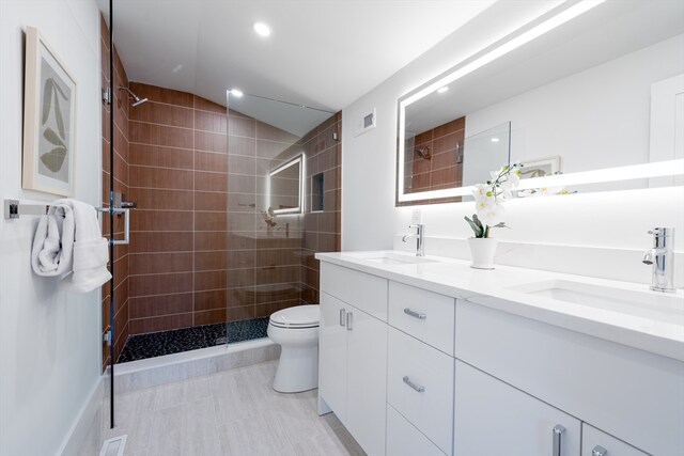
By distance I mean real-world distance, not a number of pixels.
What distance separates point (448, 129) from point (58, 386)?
224cm

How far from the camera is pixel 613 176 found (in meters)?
1.04

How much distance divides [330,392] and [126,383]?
140 centimetres

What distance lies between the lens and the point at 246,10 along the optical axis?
1.65m

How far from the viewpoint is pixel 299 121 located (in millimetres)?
2688

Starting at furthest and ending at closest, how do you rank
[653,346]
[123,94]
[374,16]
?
[123,94] > [374,16] > [653,346]

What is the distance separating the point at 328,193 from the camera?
2.77m

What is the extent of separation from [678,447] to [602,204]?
0.86 metres

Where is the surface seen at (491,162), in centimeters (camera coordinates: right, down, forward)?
(73, -32, 145)

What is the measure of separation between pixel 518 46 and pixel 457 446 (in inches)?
62.0

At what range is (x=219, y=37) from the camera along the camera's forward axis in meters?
1.96

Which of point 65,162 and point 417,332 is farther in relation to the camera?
point 65,162

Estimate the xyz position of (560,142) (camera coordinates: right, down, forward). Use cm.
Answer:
(87, -34, 118)

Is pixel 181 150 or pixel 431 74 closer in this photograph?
pixel 431 74

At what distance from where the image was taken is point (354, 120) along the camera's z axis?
251 centimetres

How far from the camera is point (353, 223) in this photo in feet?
8.25

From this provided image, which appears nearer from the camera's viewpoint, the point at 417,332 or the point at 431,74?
the point at 417,332

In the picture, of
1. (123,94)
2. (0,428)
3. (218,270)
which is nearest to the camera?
(0,428)

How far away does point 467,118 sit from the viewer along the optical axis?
5.23ft

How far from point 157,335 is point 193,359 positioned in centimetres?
79

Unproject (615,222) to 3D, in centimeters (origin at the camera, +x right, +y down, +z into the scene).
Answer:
(96, -2, 105)

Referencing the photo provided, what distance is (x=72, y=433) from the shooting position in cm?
135

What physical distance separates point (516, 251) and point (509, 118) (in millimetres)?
622
